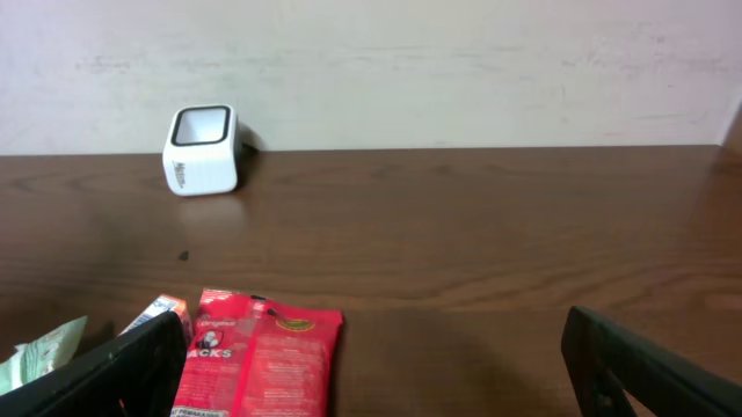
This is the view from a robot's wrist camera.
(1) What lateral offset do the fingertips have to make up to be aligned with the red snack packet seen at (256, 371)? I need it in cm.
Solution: Approximately 7 cm left.
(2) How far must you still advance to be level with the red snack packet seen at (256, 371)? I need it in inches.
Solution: Roughly 4 in ahead of the tips.
